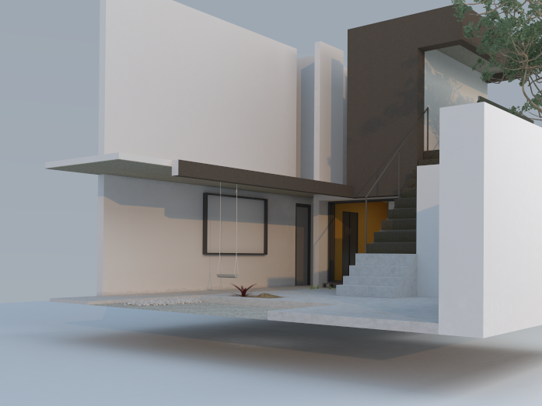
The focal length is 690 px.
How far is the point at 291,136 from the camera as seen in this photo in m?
16.8

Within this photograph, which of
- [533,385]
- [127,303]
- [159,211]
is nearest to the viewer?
[533,385]

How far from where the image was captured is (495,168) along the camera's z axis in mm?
7017

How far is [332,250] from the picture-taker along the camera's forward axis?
1636 centimetres

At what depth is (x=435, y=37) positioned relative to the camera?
14.1 meters

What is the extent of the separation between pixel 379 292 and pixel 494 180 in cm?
460

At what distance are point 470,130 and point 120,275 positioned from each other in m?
7.77

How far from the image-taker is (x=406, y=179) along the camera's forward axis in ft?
46.9

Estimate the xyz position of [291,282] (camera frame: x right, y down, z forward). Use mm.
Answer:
(489, 1915, 16491)

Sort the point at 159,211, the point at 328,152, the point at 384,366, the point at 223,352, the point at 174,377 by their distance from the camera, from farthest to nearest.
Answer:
the point at 328,152, the point at 159,211, the point at 223,352, the point at 384,366, the point at 174,377

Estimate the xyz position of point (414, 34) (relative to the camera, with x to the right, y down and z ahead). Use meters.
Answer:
(2.98, -3.50, 14.42)

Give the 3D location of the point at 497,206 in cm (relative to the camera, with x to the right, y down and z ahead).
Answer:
(234, 4, 703)

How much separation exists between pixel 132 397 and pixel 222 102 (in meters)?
9.09

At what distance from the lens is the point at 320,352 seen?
1014cm

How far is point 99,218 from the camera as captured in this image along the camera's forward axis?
12545 mm

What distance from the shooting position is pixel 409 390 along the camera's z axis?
7.25 meters

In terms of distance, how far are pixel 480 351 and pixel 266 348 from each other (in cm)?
329

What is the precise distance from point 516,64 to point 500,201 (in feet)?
21.4

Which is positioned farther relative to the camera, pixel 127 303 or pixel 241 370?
pixel 127 303

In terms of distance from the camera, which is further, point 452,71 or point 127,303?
point 452,71

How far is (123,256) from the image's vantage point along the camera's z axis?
12.8 metres

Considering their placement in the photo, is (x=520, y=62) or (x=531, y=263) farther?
(x=520, y=62)

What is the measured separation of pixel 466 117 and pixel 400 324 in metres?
2.28
